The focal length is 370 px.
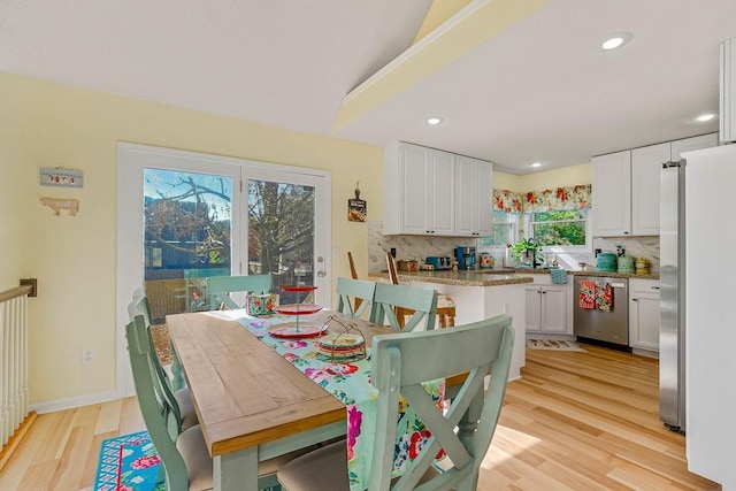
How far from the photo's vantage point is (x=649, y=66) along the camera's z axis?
2188 millimetres

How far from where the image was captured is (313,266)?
11.9 feet

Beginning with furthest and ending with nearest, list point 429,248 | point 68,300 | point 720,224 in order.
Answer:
point 429,248 → point 68,300 → point 720,224

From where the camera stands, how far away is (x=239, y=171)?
325 centimetres

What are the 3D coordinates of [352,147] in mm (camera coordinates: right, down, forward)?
(-166, -1047, 3920)

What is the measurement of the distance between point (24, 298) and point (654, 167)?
5542 millimetres

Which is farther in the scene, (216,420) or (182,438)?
(182,438)

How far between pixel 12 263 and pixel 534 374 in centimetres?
398

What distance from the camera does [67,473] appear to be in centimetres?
184

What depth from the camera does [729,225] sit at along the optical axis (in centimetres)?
168

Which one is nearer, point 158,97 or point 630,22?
point 630,22

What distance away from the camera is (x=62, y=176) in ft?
8.39

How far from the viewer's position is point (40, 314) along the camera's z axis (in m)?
2.51

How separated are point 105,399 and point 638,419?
12.2 feet

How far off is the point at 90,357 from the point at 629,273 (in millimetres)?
5141

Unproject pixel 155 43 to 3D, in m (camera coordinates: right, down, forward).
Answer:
(-1.33, -1.27, 2.30)

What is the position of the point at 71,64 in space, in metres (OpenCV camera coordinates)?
(-1.94, -1.18, 2.40)

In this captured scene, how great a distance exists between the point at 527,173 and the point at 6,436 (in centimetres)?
591

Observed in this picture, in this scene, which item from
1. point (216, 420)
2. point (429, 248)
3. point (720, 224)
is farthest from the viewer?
point (429, 248)

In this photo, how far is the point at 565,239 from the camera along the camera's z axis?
502 cm

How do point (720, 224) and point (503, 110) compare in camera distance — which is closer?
point (720, 224)

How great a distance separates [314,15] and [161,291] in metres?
2.32

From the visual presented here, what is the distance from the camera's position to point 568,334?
14.4 ft
